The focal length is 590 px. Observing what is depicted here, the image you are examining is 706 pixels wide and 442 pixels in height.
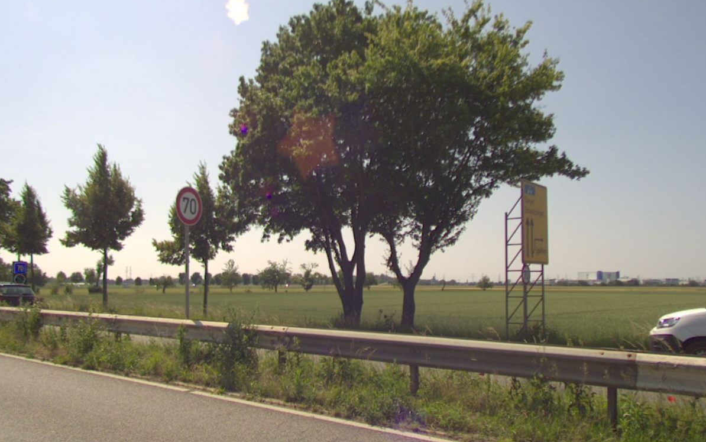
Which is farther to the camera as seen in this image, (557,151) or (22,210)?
(22,210)

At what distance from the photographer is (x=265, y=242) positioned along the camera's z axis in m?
28.4

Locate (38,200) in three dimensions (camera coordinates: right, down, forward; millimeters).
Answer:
(-24950, -1637, 44774)

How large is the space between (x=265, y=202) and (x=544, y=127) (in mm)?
11253

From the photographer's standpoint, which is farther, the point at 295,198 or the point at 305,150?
the point at 295,198

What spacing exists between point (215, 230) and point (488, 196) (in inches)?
621

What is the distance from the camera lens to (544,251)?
1788 cm

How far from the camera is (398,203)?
22724 millimetres

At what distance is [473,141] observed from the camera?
2093 cm

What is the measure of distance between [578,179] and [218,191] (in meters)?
15.1

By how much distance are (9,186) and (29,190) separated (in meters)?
8.42

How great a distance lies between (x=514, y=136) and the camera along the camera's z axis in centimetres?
1902

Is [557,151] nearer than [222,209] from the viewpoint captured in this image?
Yes

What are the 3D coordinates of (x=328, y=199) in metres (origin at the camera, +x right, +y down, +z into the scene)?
(-1.06, -0.86, 24.99)

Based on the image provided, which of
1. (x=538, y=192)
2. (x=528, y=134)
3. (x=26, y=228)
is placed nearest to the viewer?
(x=538, y=192)

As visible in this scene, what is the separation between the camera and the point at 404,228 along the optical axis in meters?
22.1

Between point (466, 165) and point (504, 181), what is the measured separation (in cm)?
147

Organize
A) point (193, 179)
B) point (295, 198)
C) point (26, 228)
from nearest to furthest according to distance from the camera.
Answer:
1. point (295, 198)
2. point (193, 179)
3. point (26, 228)

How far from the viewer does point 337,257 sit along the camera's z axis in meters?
26.1

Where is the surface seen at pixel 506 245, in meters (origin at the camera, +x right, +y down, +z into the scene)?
(4.28, 0.70, 17.13)

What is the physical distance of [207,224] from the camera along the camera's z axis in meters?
31.7

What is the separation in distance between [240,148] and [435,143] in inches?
279

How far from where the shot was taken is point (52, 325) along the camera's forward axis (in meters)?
10.5
